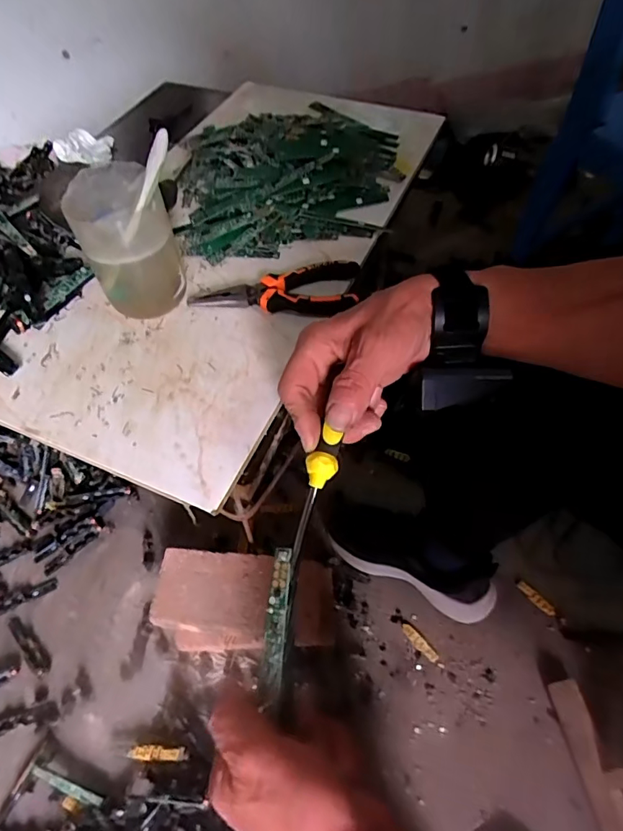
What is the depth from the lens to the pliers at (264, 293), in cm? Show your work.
Opposite edges: (188, 298), (358, 297)
True size across the line of sight: about 16.3 cm
Size in pixels = sqrt((358 - 188)^2 + (298 - 297)^2) = 170 px
Focal length: about 490 px
Distance from the camera = focal length * true size / size in pixels = 490 * 16.3 / 170 = 47.0 cm
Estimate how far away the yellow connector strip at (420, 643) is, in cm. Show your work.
Opposite edges: (402, 623), (439, 664)
True size across the line of sight: about 7.9 cm
Size in pixels = sqrt((439 - 402)^2 + (664 - 623)^2) = 55 px
Distance from the camera = focal length * true size / size in pixels = 490 * 7.9 / 55 = 70.4 cm
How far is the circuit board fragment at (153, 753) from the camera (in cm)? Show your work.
Opposite edges: (126, 753), (187, 753)
True size across the line of sight: about 8.0 cm
Size in pixels = 187 - 126 = 61 px
Distance from the camera = focal length * true size / size in pixels = 490 * 8.0 / 61 = 64.3 cm
